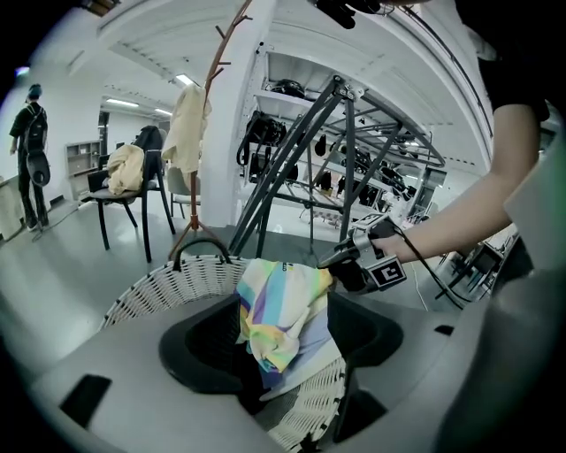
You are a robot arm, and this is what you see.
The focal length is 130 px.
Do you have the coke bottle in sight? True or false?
false
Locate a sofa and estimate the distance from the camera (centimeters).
I can't find the sofa in this picture.
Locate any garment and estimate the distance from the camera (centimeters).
(281, 319), 23.7 centimetres
